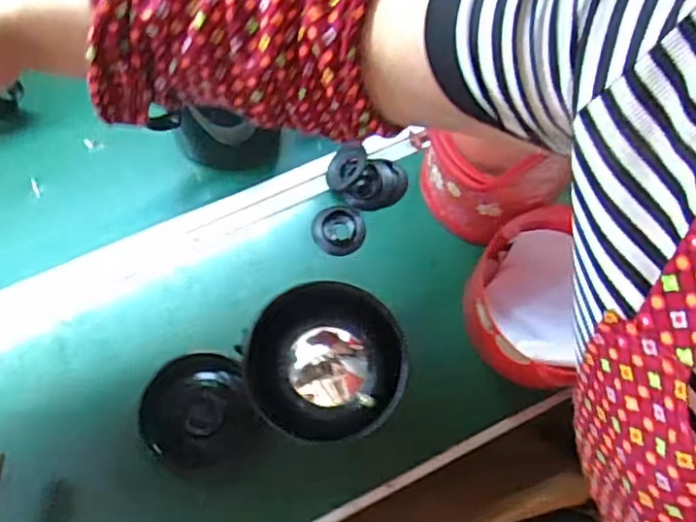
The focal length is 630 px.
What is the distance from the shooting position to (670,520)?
30.4cm

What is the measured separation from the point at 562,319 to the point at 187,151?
47.9 centimetres

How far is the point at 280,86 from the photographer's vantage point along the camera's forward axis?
15.73 inches

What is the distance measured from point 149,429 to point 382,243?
332 mm

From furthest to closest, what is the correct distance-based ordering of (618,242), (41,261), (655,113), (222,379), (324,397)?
(41,261)
(222,379)
(324,397)
(618,242)
(655,113)

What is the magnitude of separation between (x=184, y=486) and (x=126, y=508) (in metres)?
0.057

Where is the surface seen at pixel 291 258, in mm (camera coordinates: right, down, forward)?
(-67, -3, 752)

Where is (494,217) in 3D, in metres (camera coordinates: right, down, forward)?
(0.155, -0.046, 0.665)

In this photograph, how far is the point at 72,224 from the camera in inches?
29.96

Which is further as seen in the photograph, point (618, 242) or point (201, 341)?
point (201, 341)

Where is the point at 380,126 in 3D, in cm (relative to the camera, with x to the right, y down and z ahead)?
(2.1, -8.8, 41.4)

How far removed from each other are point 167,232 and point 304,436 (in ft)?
1.115

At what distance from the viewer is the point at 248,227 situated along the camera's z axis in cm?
74.3

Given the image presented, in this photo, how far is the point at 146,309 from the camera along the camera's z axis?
0.712m

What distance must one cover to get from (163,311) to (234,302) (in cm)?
8.0

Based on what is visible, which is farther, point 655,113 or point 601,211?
point 601,211

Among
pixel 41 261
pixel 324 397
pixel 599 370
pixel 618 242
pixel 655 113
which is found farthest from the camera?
pixel 41 261

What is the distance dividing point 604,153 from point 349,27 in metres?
0.161

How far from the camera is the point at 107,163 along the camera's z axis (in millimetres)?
765

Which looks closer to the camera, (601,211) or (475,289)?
(601,211)

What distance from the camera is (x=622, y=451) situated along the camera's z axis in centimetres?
32.1

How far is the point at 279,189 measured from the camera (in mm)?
750

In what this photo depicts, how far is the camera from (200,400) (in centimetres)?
66.1
